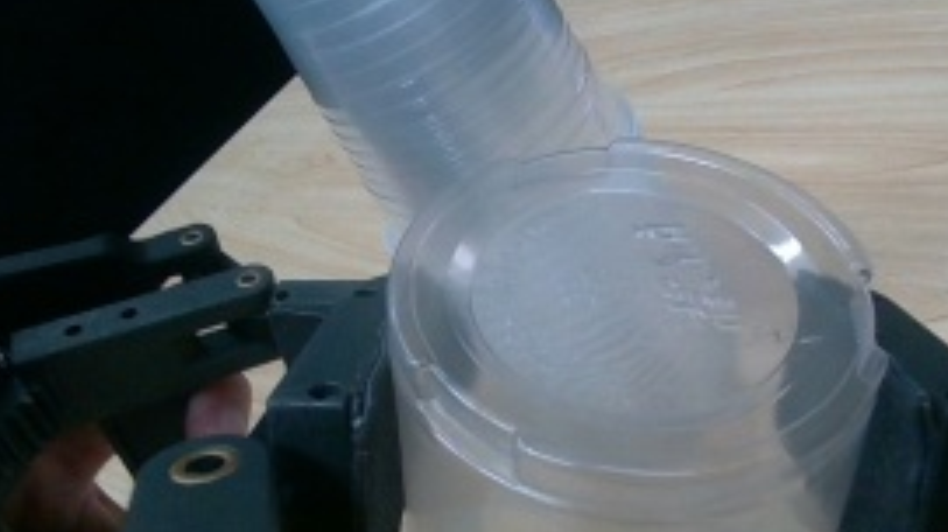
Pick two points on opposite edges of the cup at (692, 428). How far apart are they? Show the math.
Real size ~ 4.9 cm
Edge pixels: (398, 425), (860, 430)
Size in pixels = sqrt((860 - 398)**2 + (430 - 425)**2) = 462 px
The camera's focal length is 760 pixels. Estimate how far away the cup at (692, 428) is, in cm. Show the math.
Distance = focal length * real size / size in pixels = 760 * 4.9 / 462 = 8.1 cm
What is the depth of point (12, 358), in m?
0.138
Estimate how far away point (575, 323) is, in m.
0.086
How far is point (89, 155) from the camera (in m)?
0.914
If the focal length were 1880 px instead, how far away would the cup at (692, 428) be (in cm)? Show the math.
Distance = focal length * real size / size in pixels = 1880 * 4.9 / 462 = 19.9 cm
